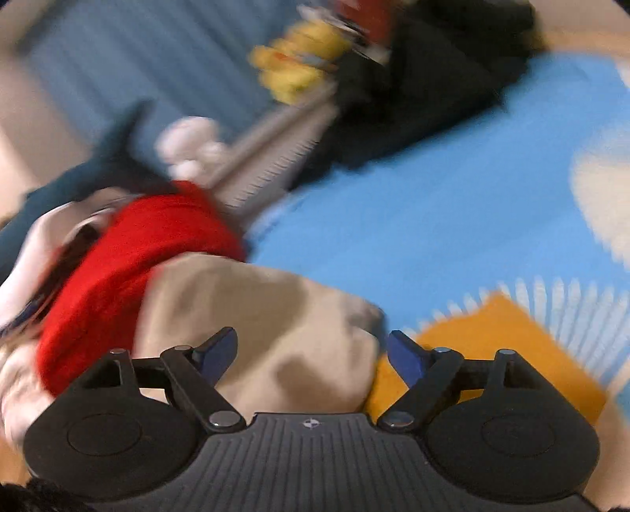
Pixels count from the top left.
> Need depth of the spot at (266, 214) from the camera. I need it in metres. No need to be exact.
0.66 m
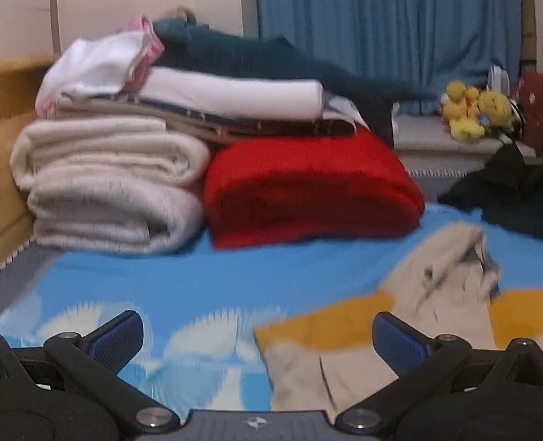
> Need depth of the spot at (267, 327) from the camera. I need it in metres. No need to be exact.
0.61 m
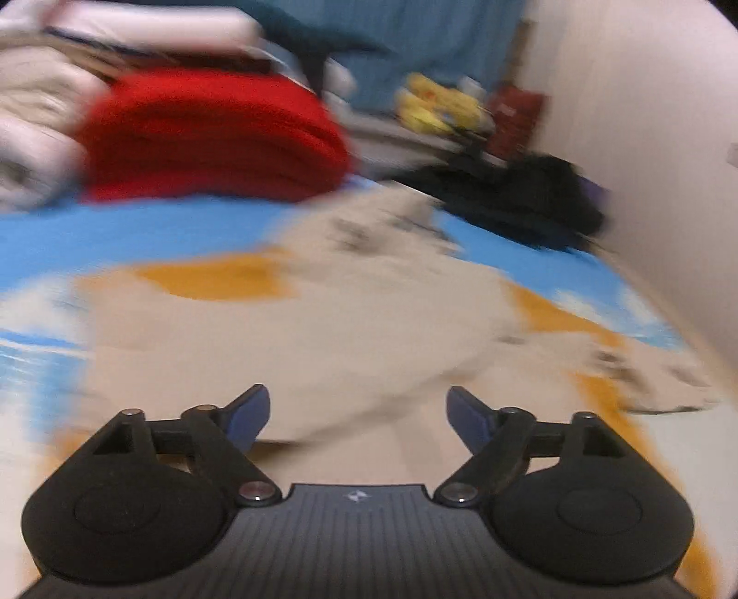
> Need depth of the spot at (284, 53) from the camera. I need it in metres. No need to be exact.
0.61 m
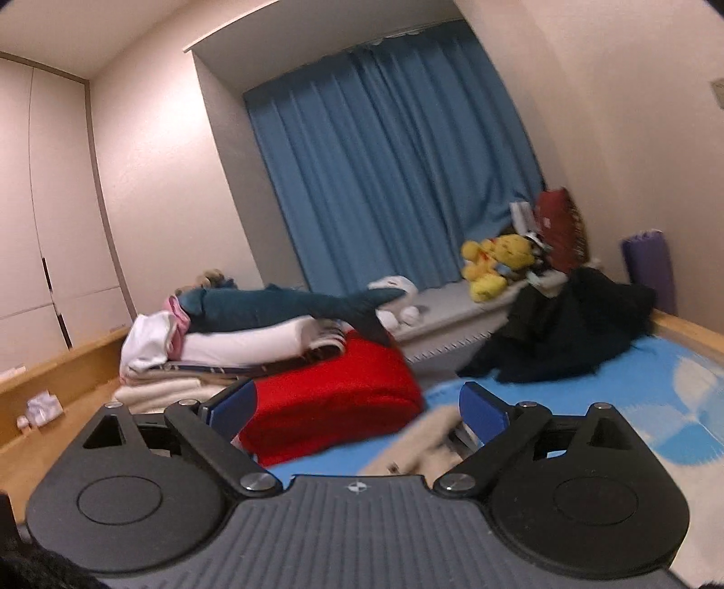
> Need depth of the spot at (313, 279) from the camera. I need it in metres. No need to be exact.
2.13 m
